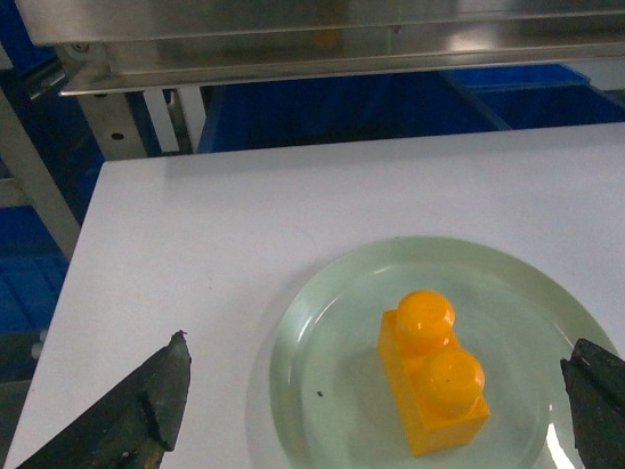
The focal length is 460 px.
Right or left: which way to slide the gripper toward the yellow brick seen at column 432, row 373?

right

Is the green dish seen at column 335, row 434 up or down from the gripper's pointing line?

down

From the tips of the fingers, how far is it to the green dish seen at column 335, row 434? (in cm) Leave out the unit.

14.4

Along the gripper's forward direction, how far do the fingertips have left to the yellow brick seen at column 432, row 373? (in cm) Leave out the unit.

6.6

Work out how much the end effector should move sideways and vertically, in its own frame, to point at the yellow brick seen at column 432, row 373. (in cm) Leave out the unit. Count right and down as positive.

3.3, 6.8

